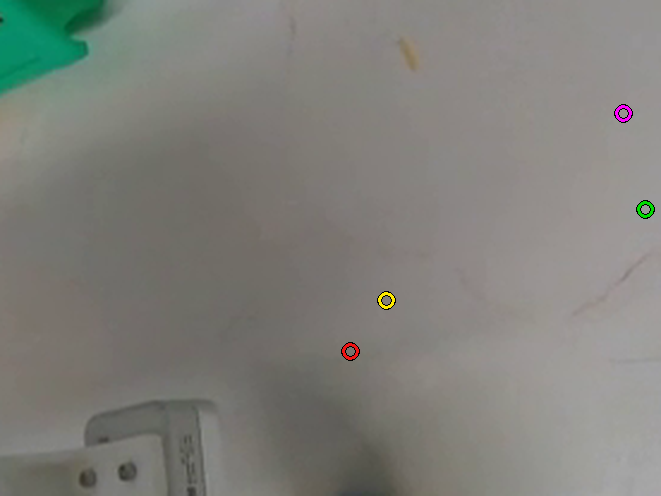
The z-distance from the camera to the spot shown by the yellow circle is 14 in.
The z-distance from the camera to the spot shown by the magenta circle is 11 in.
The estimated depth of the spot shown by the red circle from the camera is 15 in.
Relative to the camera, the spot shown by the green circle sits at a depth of 11 in.
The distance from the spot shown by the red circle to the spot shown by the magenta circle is 6 in.
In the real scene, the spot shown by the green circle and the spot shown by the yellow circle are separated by 4 in, point to point.
